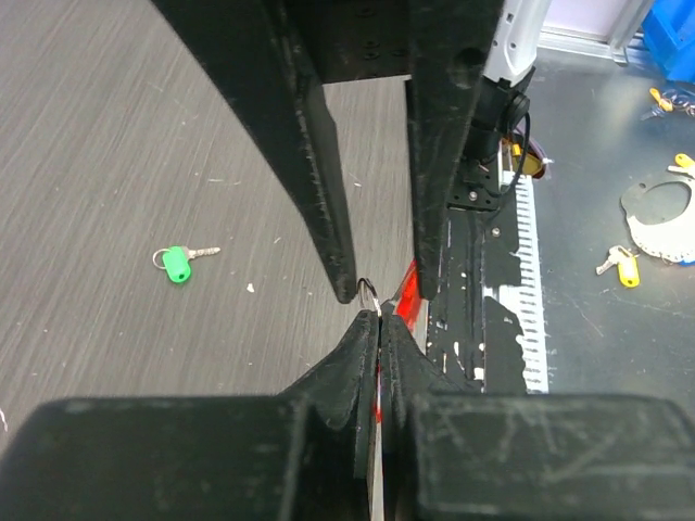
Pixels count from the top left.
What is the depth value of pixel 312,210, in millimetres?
Around 132 millimetres
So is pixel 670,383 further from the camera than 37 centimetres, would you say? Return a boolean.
True
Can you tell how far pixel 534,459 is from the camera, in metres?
Around 0.031 metres
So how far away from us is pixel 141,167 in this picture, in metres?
Around 0.583 metres
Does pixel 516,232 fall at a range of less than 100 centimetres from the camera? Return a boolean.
True
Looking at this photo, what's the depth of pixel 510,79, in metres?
Around 0.465 metres
